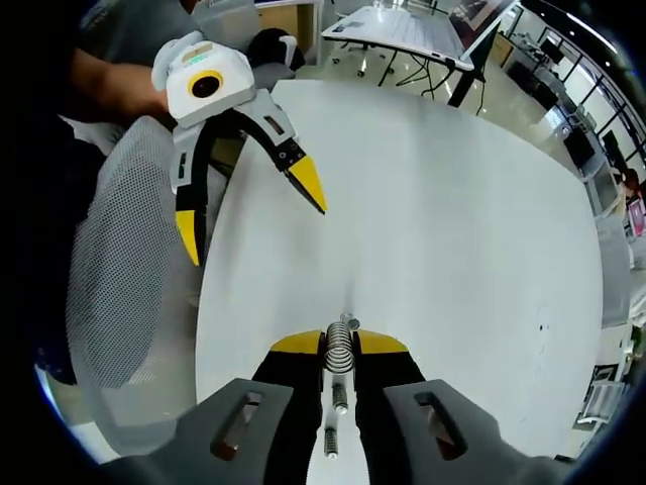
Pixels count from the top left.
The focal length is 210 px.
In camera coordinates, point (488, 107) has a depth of 1.523 m.
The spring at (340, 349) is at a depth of 0.096 m.
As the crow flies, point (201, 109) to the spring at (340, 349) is 0.201 m.
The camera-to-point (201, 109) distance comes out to 0.130 m.
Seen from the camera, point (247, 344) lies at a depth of 0.227 m.
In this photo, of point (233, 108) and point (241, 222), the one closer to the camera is point (233, 108).
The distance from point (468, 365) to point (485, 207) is 0.260 m.
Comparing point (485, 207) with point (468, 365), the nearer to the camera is point (468, 365).
